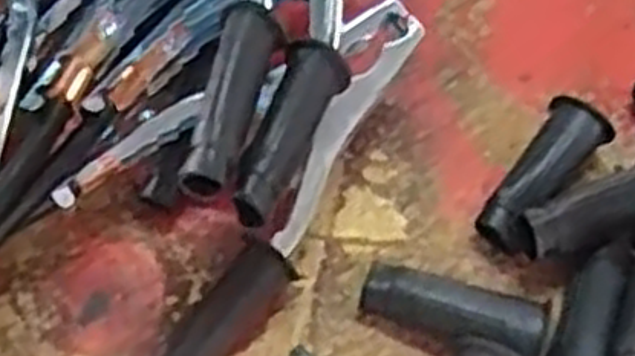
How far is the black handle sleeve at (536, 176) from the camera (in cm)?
38.9
